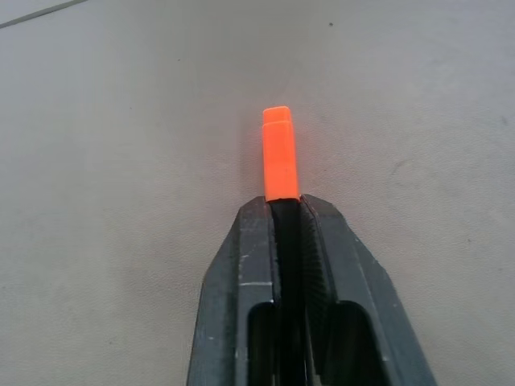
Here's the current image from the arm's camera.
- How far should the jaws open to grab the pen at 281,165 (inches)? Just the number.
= 0.4
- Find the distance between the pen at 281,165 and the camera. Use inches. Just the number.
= 3.8
